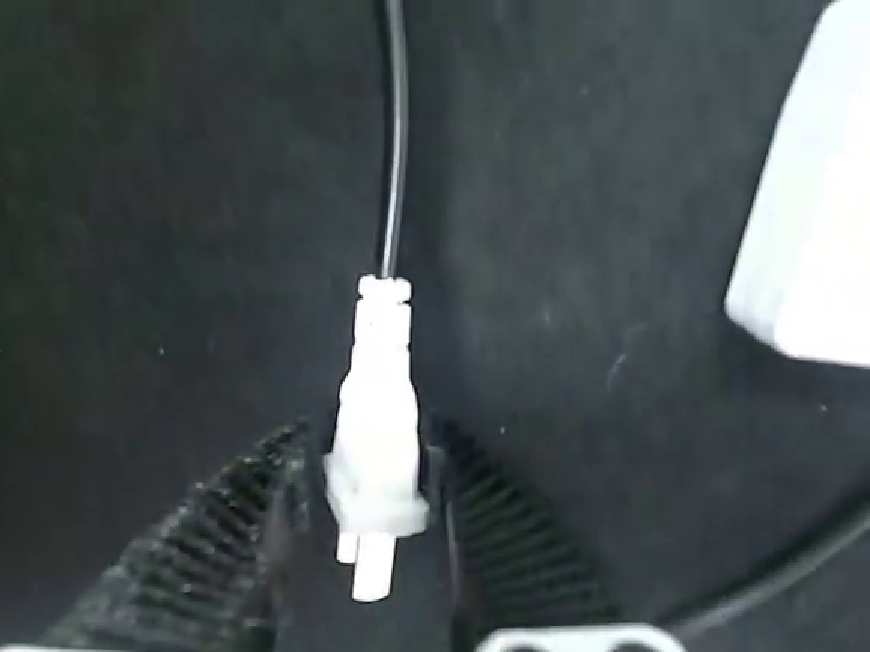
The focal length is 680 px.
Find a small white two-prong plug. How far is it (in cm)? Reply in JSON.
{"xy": [377, 384], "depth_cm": 11.3}
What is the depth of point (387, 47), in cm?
10.6
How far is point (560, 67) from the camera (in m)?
0.11
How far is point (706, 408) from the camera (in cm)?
12.6
